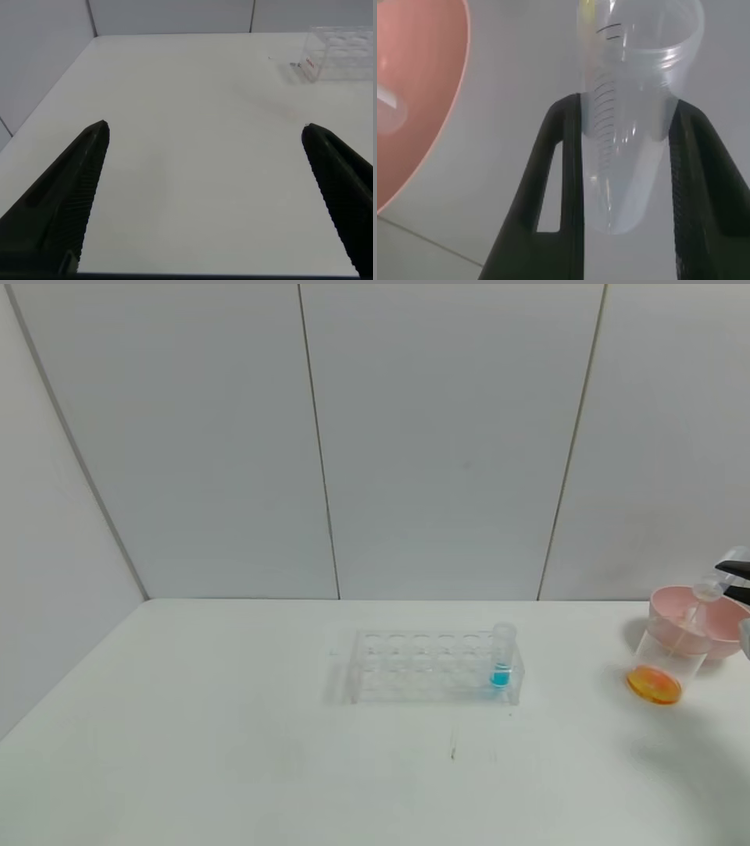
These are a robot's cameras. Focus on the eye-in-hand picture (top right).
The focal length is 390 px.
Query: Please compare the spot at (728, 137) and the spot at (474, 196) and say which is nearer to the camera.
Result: The spot at (728, 137), it seems.
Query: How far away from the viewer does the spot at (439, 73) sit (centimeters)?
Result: Estimated at 27.2 cm.
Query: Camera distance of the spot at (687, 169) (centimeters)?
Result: It's about 9.5 cm away.
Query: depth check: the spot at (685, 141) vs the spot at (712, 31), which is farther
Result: The spot at (712, 31) is further.
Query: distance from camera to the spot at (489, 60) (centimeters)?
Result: I'd say 33.1 cm.
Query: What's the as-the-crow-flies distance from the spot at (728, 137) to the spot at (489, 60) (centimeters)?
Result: That's roughly 20.9 cm.
